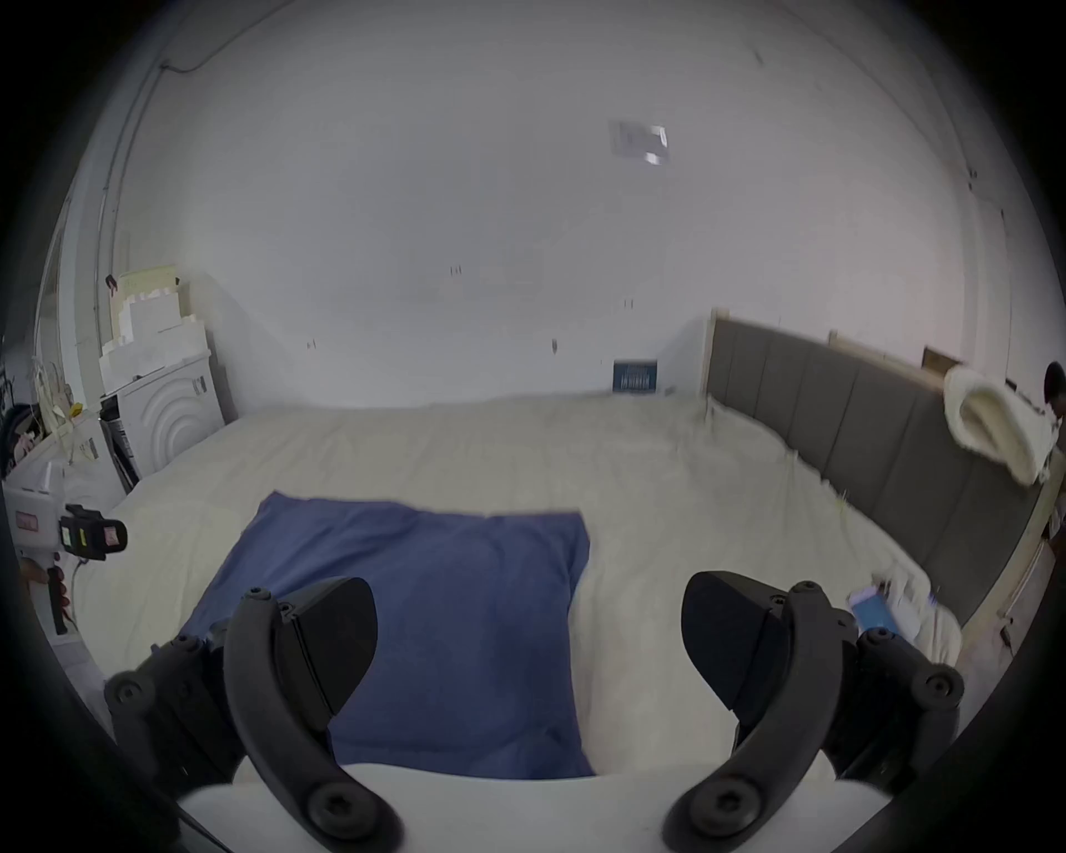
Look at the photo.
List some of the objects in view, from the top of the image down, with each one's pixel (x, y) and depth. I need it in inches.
1. dark blue box: [638, 377], 46.0 in
2. blue pillowcase: [468, 674], 10.8 in

